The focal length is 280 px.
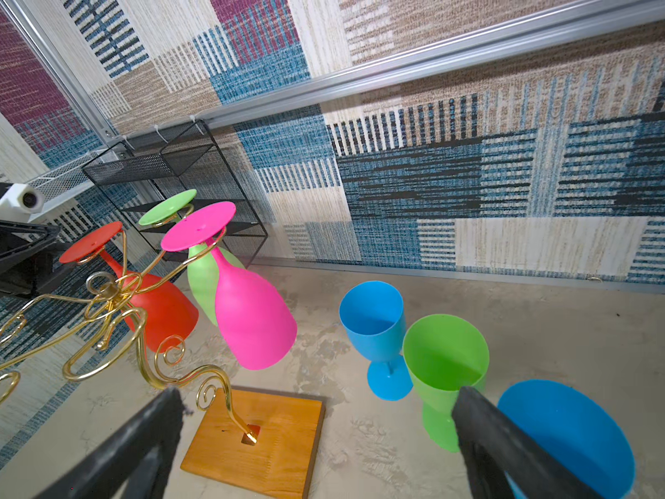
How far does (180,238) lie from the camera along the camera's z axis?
25.9 cm

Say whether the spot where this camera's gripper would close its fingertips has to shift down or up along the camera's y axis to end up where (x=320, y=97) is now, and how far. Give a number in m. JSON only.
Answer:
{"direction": "up", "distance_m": 0.269}

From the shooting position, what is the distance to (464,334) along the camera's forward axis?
318 mm

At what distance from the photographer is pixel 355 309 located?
403mm

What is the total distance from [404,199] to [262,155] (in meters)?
0.319

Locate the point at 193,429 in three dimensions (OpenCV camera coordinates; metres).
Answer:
(-0.250, 0.300, 0.491)

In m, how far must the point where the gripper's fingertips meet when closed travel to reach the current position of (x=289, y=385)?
0.453

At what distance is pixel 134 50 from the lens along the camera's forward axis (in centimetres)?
54.7

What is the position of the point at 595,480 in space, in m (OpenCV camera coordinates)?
(0.198, 0.163, 0.224)

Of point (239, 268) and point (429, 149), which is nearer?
point (239, 268)

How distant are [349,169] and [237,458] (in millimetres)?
498

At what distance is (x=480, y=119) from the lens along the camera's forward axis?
1.402ft

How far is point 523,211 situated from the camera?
0.489 m

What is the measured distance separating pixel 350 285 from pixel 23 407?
0.809 m

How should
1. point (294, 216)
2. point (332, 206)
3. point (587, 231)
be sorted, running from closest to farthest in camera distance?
1. point (587, 231)
2. point (332, 206)
3. point (294, 216)

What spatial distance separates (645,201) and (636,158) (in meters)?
0.067

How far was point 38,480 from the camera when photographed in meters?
0.502

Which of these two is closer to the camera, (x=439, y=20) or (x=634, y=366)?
(x=439, y=20)

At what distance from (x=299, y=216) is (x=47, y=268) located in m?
0.461

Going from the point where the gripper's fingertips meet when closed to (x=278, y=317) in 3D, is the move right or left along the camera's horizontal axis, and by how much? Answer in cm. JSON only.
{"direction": "left", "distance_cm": 5.8}

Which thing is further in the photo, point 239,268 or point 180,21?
point 180,21

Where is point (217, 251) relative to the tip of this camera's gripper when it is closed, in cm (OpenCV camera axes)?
(-11.2, -4.8, 18.4)

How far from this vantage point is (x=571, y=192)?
445mm

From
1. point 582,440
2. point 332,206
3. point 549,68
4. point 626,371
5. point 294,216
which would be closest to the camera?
point 582,440

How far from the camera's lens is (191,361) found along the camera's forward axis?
60.9cm

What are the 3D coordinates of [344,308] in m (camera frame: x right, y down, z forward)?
(0.015, 0.075, 0.384)

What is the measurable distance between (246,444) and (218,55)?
0.619 m
